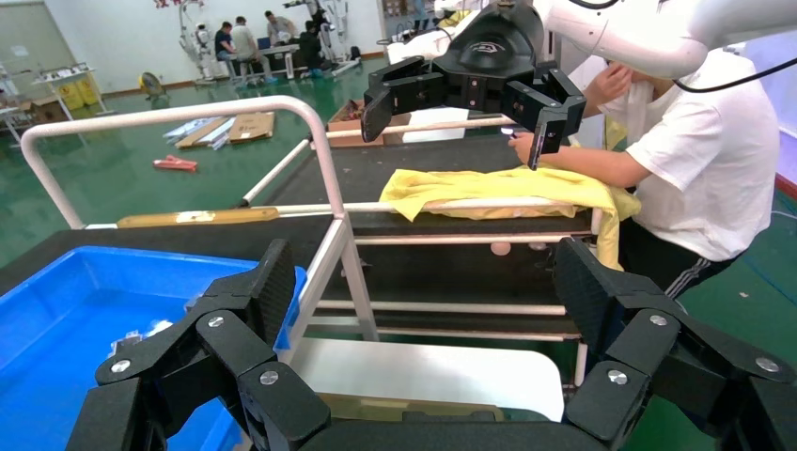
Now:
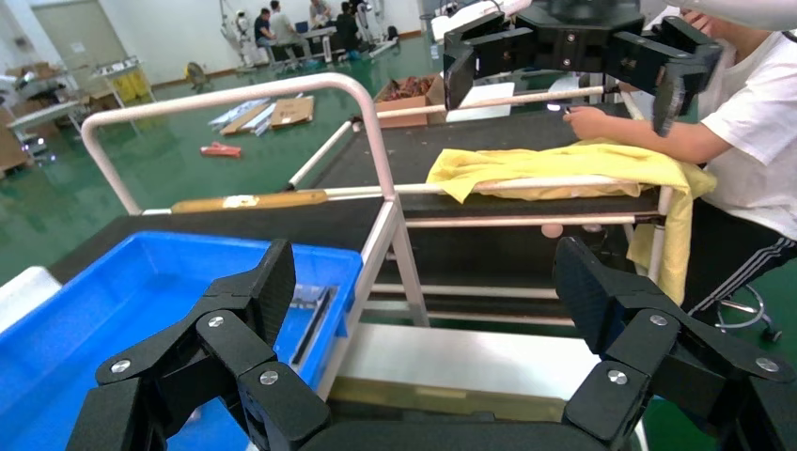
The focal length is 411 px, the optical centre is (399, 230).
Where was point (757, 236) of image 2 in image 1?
[680, 256]
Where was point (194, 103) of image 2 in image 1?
[145, 119]
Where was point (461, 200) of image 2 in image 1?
[411, 218]
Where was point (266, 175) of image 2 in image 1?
[221, 190]
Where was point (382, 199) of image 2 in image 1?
[332, 217]
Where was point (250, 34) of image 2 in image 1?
[210, 47]
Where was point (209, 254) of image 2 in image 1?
[154, 269]
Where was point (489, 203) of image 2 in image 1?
[438, 221]
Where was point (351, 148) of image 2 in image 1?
[308, 166]
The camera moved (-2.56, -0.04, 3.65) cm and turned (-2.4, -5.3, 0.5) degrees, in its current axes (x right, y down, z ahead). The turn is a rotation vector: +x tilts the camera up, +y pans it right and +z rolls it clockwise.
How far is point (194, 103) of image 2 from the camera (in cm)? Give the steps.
In image 1: (145, 119)
Lens distortion: small
With the camera's turn undone = (145, 119) rotated by (2.4, 5.3, -0.5) degrees = (191, 108)
Parallax in y = 108 - 103 = 5 px, too small to triangulate
Depth by eye ≈ 80.8 cm
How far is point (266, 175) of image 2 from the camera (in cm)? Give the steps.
In image 1: (221, 190)
Lens distortion: small
With the camera's turn undone = (221, 190) rotated by (2.4, 5.3, -0.5) degrees = (263, 176)
Parallax in x = 263 - 266 = -3 px, too small to triangulate
Depth by eye ≈ 383.9 cm
